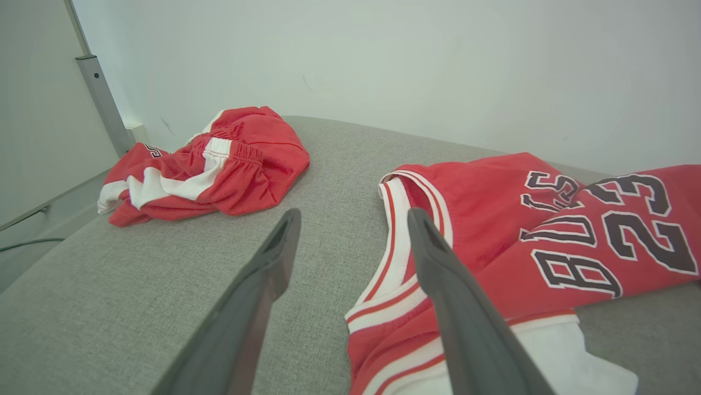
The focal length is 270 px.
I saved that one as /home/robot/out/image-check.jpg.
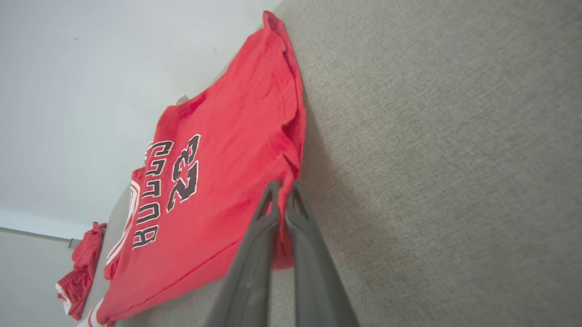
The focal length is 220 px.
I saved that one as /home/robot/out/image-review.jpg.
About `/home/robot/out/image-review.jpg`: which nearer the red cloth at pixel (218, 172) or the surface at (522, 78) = The surface at (522, 78).
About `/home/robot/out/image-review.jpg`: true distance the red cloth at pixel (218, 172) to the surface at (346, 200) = 136 millimetres.
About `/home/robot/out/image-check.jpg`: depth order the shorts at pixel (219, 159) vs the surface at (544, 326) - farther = The shorts at pixel (219, 159).
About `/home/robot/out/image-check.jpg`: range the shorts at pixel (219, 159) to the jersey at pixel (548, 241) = 266 millimetres.
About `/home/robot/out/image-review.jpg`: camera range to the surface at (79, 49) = 499 millimetres.
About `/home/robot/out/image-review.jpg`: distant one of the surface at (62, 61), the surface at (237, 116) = The surface at (62, 61).
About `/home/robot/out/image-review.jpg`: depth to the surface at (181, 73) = 579 millimetres.
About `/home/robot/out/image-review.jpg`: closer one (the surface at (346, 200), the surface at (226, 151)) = The surface at (346, 200).
